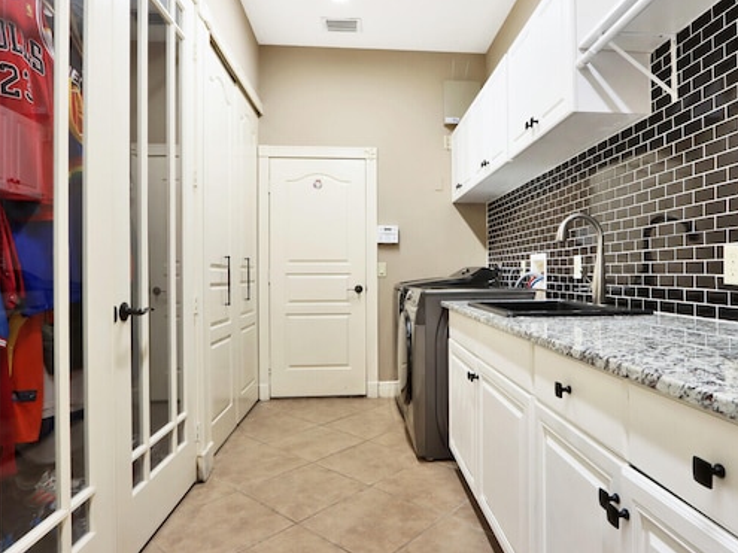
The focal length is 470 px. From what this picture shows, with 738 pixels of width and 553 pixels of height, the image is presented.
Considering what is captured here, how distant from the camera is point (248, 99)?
11.3ft

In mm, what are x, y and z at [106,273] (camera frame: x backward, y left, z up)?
(-1546, 809, 11)

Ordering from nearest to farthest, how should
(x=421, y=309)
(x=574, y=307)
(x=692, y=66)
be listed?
(x=692, y=66) < (x=574, y=307) < (x=421, y=309)

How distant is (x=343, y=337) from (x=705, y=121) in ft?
9.57

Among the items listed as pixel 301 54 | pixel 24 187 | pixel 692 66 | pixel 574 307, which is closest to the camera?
pixel 24 187

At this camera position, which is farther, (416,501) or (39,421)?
(416,501)

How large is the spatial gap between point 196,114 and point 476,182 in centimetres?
167

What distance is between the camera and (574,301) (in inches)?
82.4

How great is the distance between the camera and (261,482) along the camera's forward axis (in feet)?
7.65

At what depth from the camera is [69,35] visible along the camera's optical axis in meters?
1.36

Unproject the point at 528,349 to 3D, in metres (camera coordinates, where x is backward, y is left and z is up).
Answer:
(-1.27, -0.44, -0.20)

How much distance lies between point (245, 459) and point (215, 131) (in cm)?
178

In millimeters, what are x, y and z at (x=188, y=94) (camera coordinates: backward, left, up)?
(-2227, 822, 839)

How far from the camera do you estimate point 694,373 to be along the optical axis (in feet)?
2.23

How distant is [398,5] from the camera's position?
122 inches

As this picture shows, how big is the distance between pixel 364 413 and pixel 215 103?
7.25ft

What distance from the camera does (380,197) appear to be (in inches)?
150

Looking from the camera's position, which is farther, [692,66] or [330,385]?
[330,385]

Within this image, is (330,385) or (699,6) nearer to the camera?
(699,6)

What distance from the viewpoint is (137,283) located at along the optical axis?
179 cm

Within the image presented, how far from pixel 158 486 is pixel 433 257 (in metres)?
2.52

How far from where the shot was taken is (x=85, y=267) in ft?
4.75

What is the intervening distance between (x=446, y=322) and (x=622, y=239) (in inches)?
37.6
